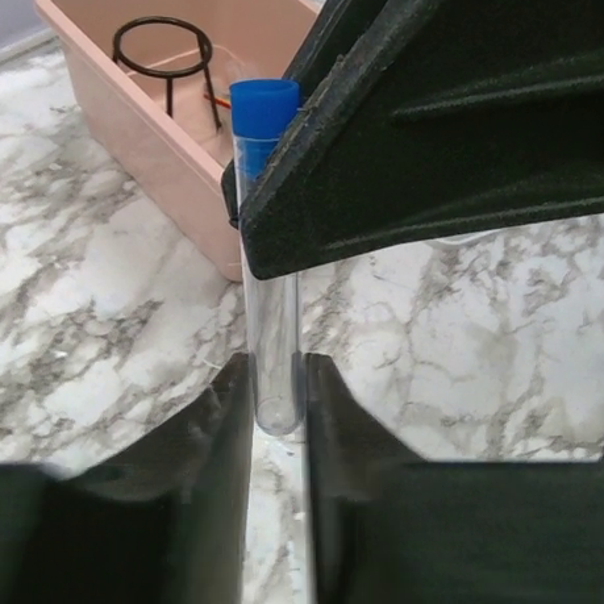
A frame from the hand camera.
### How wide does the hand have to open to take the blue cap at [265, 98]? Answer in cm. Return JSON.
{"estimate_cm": 1.2}

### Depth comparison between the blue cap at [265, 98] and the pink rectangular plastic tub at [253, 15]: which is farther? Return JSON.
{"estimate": "pink rectangular plastic tub"}

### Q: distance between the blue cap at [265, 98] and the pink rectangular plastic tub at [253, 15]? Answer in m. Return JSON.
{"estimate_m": 0.533}

